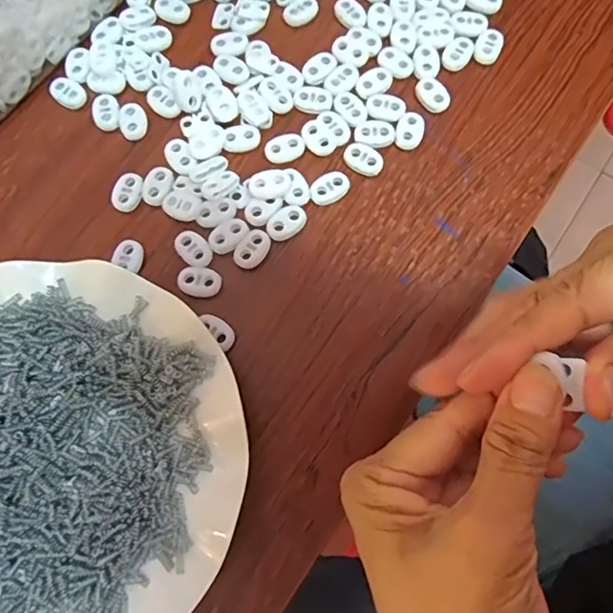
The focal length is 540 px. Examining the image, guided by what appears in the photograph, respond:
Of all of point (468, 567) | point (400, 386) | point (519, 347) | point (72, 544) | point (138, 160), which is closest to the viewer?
point (468, 567)

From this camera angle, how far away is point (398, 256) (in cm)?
28.9

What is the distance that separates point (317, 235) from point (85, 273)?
121 mm

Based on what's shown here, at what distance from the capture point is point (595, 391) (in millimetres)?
170

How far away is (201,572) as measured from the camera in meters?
0.227

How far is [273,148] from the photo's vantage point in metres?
0.301

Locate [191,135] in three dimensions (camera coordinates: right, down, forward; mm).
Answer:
(-65, -96, 301)

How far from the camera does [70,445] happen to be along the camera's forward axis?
0.250 meters

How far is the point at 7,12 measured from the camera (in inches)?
12.94

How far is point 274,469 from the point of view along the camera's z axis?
257 mm

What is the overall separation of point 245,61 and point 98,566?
276mm

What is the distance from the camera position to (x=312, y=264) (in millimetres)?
288

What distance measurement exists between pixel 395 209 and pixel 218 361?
128 millimetres

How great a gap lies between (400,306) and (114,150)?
187 millimetres

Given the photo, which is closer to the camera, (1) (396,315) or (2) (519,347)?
(2) (519,347)

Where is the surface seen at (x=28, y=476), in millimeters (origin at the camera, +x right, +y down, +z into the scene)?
(-126, 77, 244)

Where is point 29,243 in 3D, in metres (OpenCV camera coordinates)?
(-0.154, -0.035, 0.298)

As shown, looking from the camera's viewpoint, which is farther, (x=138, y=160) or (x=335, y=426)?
(x=138, y=160)

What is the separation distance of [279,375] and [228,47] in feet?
0.652

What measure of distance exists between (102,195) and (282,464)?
0.591 ft

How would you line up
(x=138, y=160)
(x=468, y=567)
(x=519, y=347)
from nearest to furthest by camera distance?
1. (x=468, y=567)
2. (x=519, y=347)
3. (x=138, y=160)

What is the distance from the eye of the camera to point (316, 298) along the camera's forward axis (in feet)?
0.927
